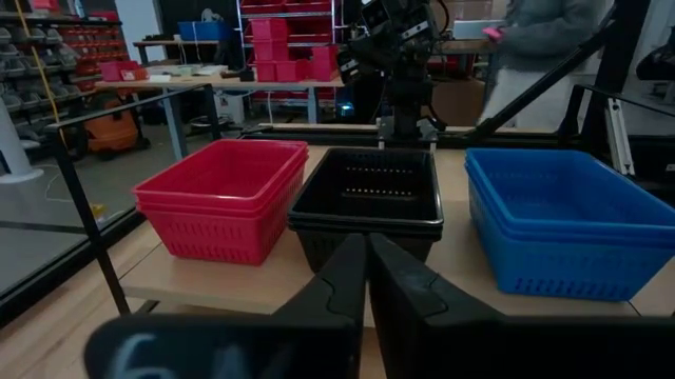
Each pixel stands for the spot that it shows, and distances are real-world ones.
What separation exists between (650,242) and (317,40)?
4.563 m

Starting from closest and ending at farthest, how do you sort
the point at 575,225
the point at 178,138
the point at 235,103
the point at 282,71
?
1. the point at 575,225
2. the point at 282,71
3. the point at 178,138
4. the point at 235,103

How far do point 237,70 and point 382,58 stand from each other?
258.8cm

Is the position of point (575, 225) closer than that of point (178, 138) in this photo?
Yes

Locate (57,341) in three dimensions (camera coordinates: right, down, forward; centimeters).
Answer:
(-24.1, 12.7, 28.8)

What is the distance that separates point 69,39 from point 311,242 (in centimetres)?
479.1

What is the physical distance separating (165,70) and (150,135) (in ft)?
4.711

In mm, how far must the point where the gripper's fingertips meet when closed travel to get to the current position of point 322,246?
160

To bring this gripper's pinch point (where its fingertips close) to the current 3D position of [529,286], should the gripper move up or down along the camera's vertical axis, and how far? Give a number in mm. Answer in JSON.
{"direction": "down", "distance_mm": 53}

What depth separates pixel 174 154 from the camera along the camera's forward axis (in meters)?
3.522

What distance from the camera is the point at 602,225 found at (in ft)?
0.719

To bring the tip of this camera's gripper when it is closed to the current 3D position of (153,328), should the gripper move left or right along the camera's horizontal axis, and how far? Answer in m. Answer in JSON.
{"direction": "left", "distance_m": 0.029}

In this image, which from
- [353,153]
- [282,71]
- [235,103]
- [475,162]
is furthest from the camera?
[235,103]

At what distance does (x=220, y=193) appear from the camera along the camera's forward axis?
396 millimetres

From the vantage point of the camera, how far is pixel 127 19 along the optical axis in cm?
432.7

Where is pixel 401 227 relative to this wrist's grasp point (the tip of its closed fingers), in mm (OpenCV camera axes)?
(33, 5, 131)

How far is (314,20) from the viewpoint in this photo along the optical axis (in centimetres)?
425.6

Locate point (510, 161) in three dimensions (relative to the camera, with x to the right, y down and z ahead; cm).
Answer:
(18.2, -3.4, 36.1)

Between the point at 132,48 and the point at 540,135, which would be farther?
the point at 132,48

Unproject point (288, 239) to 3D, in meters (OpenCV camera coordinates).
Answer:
(-0.052, 0.047, 0.346)

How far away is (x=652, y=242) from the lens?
8.68 inches

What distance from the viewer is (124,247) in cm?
41.8

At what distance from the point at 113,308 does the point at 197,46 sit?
4.736m

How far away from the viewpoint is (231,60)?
3818mm

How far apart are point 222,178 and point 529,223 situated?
1.054 ft

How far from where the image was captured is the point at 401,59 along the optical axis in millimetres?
555

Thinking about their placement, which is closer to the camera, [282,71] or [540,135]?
[540,135]
